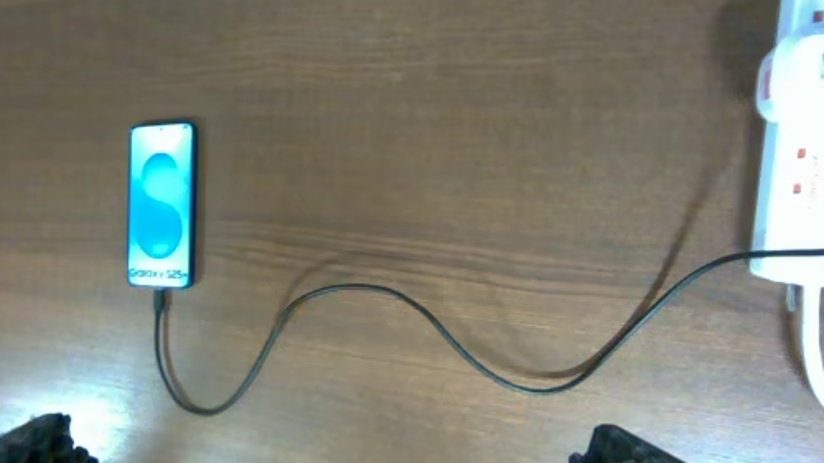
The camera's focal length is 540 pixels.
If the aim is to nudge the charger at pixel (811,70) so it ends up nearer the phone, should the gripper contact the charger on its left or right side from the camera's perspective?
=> Right
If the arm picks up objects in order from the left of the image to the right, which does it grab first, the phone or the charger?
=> The phone
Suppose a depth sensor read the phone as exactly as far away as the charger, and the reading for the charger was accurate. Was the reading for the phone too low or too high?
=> Too low
